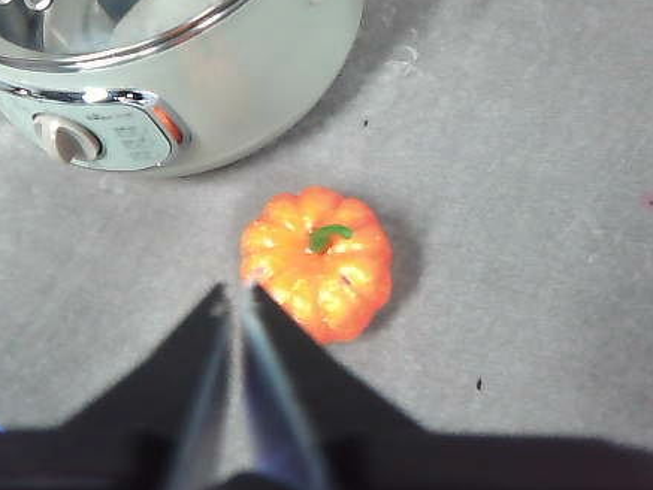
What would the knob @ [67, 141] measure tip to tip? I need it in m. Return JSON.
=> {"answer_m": 0.037}
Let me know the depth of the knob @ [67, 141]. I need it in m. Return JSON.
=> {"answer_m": 0.363}
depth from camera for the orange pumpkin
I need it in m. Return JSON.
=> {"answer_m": 0.339}
